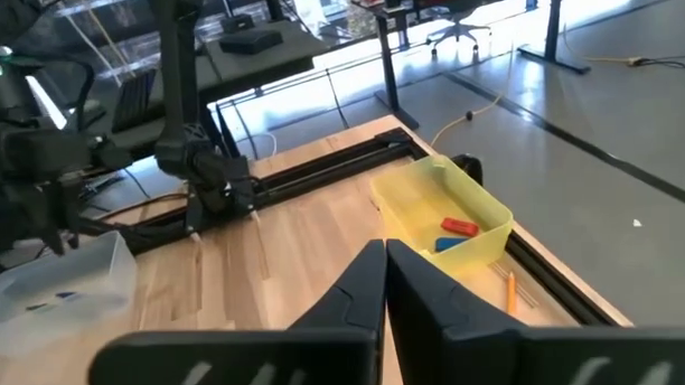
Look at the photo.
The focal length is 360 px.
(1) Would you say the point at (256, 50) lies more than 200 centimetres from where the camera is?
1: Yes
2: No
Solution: 2
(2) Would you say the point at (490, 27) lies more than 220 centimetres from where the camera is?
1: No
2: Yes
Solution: 2
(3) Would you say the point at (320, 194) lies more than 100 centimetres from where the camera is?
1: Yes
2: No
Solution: 2
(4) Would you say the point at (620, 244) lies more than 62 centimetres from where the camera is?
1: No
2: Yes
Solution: 2
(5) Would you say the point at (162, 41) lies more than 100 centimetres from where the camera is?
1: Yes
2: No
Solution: 2
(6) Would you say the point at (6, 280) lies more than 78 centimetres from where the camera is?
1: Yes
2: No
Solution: 2
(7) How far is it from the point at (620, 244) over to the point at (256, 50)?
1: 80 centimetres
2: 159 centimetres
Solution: 2
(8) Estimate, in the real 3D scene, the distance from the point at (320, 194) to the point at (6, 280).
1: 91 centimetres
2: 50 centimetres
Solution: 2
